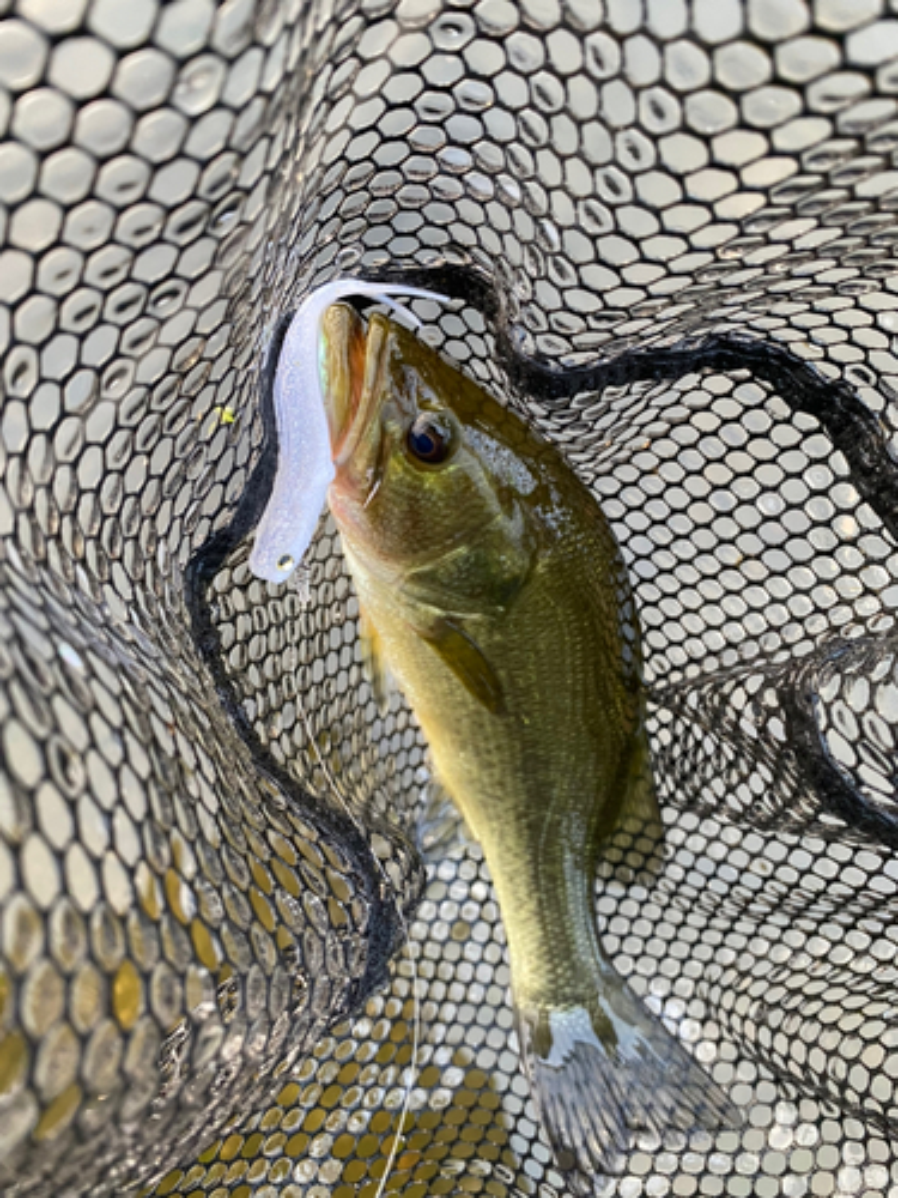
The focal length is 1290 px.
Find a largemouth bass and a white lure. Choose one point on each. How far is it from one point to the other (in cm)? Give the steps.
Largemouth bass: pixel (516, 708), depth ≈ 41.9 cm
White lure: pixel (305, 430), depth ≈ 38.0 cm
Difference across the image ≈ 10.7 cm
Depth difference = 41.9 - 38.0 = 3.9 cm
Distance = √(difference across the image² + depth difference²) = √(10.7² + 3.9²) = 11.4 cm
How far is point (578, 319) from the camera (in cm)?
41.4
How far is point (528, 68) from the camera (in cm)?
35.7
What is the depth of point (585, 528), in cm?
40.6
